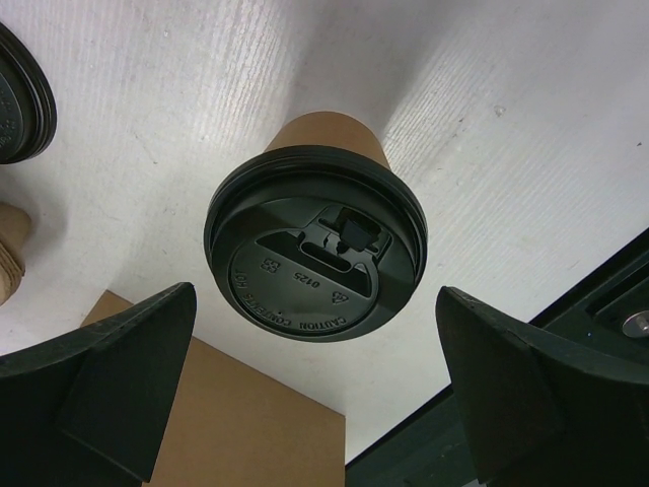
Q: distance from camera to the spot at (x=320, y=259)? Reply in plain English.
A: The spot at (x=320, y=259) has a depth from the camera of 15.1 cm.
Q: From this vantage point, how far off is the spot at (x=580, y=114)? Reply in plain English.
A: The z-distance from the camera to the spot at (x=580, y=114) is 20.7 cm.
Q: How far does the spot at (x=417, y=361) sit from the spot at (x=614, y=228)? Reply in plain English.
A: Measured point to point, the spot at (x=614, y=228) and the spot at (x=417, y=361) are 17.8 cm apart.
